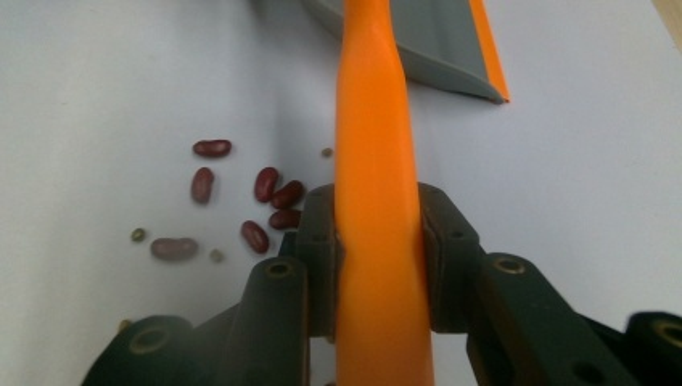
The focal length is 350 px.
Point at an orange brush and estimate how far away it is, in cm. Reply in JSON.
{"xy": [375, 200], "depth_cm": 8.2}
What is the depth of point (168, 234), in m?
0.138
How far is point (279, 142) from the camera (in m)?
0.165
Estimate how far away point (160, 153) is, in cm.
15.1
